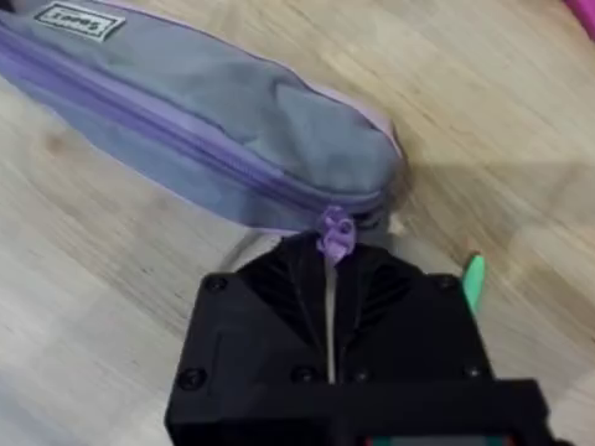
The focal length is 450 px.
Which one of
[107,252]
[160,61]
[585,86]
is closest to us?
[160,61]

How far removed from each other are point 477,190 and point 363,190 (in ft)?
0.272

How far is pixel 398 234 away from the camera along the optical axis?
25.6 centimetres

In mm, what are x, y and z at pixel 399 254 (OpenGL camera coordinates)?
(59, -18, -257)

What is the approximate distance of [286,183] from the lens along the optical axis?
0.654 feet

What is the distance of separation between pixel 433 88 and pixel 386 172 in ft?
0.247

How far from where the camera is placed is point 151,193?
277 mm

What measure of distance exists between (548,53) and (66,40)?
235mm

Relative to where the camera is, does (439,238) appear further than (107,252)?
No

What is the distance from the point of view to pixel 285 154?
198 millimetres

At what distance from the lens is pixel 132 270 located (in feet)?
0.930

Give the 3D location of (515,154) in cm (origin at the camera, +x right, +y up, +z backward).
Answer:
(12.0, 3.8, -24.2)

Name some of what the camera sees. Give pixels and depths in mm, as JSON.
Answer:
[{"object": "bag", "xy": [201, 112], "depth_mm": 172}]

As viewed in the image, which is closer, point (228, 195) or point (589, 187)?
point (228, 195)

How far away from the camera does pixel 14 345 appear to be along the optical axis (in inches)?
11.81

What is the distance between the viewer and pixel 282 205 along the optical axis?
20.3cm

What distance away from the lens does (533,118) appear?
239 millimetres

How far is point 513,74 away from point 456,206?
78 millimetres
